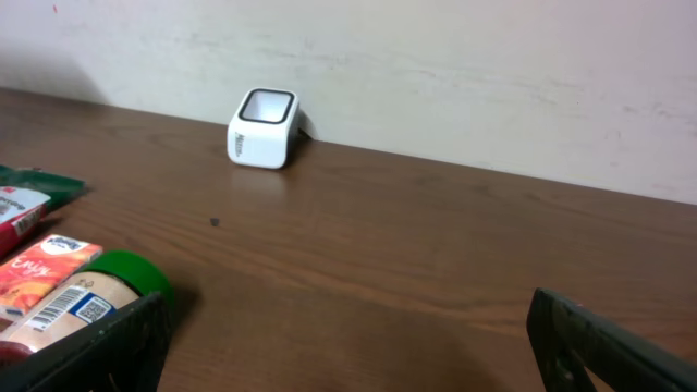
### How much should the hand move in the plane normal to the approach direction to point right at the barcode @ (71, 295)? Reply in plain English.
To center the barcode @ (71, 295) on the tool axis, the gripper moves 6.6 inches left and 2.9 inches down.

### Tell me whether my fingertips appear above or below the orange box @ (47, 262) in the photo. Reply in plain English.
The fingertips appear below the orange box @ (47, 262) in the photo.

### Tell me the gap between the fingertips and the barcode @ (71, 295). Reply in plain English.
Distance from the claw tips to the barcode @ (71, 295) is estimated at 8.1 inches.

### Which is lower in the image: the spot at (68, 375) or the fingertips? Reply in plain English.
In the image, the spot at (68, 375) appears lower than the fingertips.

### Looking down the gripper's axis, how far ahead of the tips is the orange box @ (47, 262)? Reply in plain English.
In the gripper's forward direction, the gap from the tips to the orange box @ (47, 262) measures 6.5 inches.

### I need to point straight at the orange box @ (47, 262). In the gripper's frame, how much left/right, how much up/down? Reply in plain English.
In gripper coordinates, pointing the fingers straight at the orange box @ (47, 262) calls for a shift of 9.7 inches left and 3.9 inches down.

